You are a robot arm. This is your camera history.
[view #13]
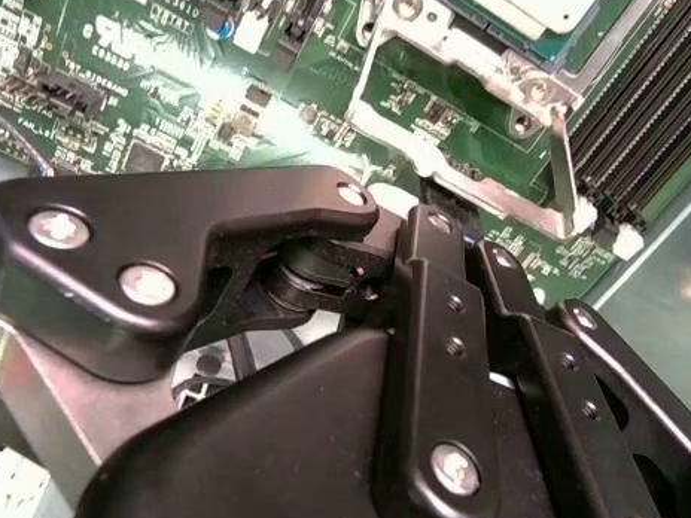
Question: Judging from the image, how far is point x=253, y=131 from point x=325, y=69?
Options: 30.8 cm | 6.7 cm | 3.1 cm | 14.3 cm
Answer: 3.1 cm

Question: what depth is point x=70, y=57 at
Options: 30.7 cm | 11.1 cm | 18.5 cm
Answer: 18.5 cm

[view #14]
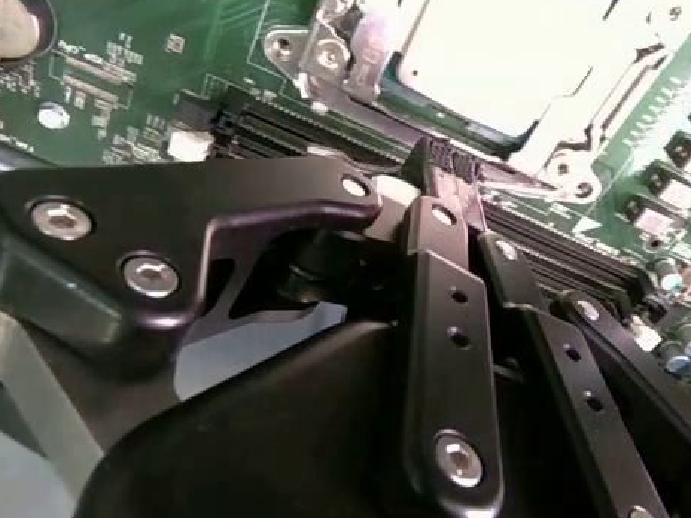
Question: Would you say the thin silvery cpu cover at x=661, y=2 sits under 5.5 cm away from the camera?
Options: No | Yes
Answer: No

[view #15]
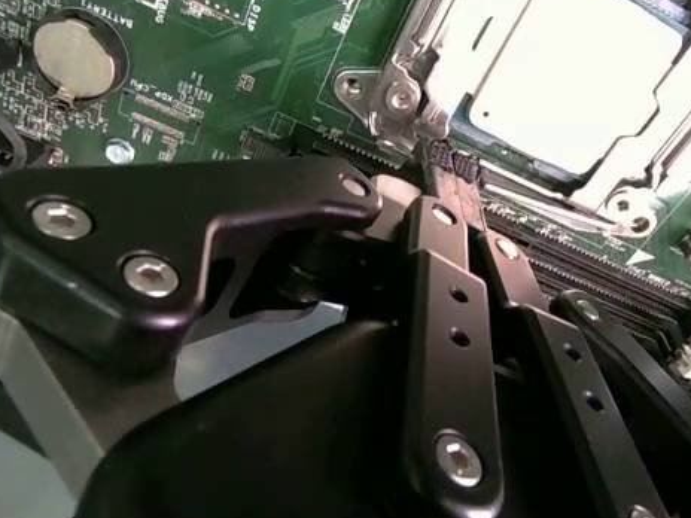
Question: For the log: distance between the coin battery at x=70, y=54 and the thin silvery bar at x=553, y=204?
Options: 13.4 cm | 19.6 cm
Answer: 13.4 cm

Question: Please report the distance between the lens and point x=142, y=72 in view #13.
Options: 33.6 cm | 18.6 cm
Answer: 18.6 cm

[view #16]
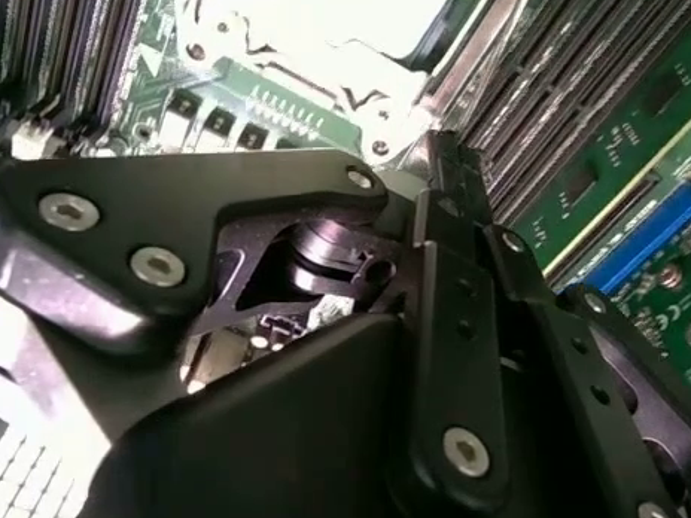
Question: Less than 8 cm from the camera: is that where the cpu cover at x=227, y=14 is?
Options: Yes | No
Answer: No

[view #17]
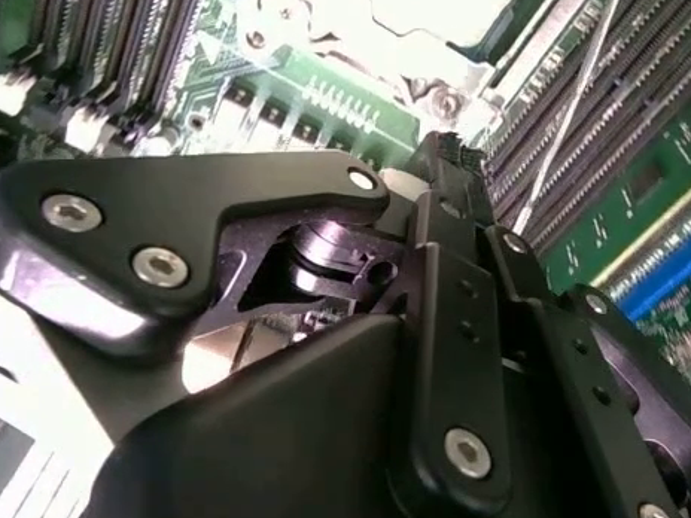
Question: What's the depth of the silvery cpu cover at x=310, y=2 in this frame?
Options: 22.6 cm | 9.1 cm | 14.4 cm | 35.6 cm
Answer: 14.4 cm

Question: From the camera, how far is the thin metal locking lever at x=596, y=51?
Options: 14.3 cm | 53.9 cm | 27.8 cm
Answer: 14.3 cm

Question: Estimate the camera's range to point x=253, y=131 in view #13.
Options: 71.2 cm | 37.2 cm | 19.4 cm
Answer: 19.4 cm

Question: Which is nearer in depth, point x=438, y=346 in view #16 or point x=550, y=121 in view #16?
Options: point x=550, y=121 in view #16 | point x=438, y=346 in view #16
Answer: point x=438, y=346 in view #16

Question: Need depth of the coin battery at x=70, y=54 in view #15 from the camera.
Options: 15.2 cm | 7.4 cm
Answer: 15.2 cm

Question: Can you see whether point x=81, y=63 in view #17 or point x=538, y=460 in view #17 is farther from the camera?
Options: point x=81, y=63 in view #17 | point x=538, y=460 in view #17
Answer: point x=81, y=63 in view #17

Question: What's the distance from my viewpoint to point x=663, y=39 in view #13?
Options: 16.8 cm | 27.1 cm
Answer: 16.8 cm

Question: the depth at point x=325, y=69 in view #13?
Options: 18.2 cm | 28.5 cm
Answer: 18.2 cm

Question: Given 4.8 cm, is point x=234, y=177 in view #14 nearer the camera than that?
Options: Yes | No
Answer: No

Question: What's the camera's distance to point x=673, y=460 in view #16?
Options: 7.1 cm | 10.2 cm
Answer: 10.2 cm

